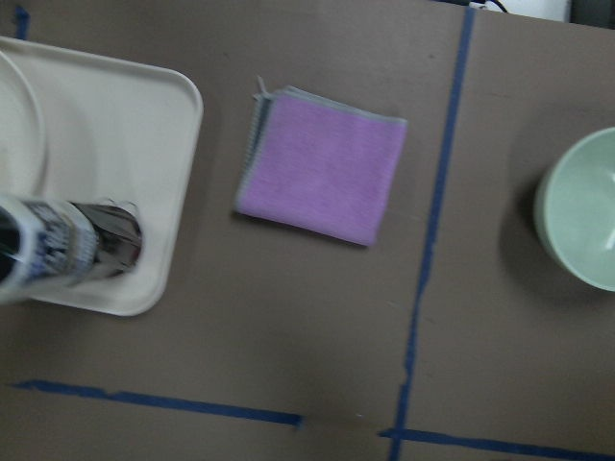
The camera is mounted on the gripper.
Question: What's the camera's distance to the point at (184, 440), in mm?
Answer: 405 millimetres

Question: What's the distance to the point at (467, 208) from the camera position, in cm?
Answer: 41.6 centimetres

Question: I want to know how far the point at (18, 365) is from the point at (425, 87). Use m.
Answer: 0.451 metres

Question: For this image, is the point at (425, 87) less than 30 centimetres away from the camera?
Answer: No

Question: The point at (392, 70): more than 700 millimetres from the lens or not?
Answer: No

